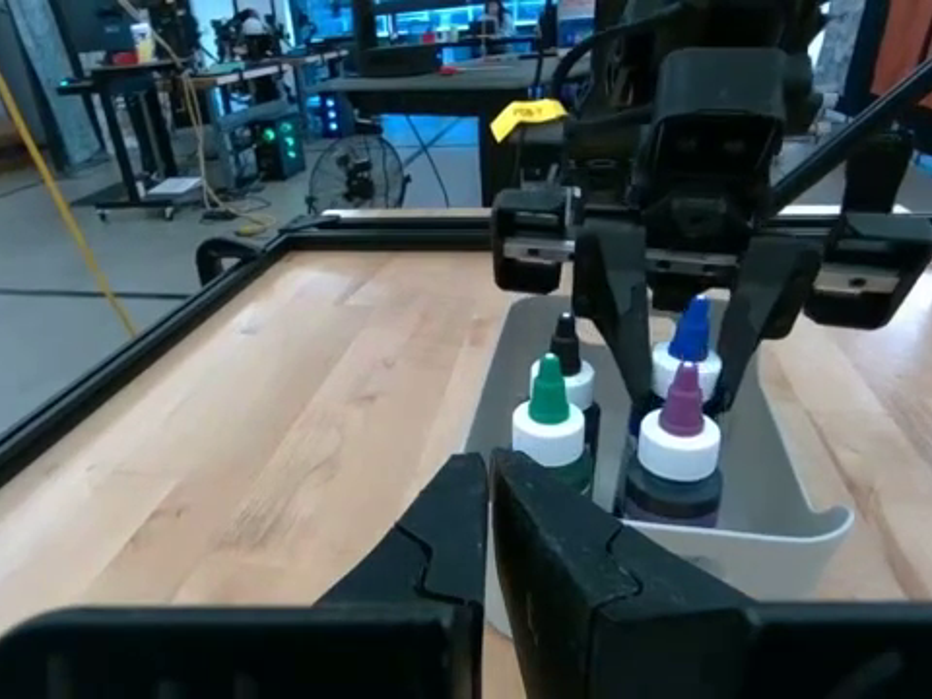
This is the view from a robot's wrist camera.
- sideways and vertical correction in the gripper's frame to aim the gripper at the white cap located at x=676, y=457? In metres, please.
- 0.081 metres right, then 0.057 metres down
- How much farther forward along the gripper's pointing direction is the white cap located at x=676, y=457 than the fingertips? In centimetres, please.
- 10.5 centimetres
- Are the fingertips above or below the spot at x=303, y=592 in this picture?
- above
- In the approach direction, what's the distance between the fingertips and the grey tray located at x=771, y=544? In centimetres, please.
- 7.4 centimetres
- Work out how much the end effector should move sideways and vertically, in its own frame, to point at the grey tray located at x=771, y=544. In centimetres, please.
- 10.3 centimetres right, then 7.2 centimetres down
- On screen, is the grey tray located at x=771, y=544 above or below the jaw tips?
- below
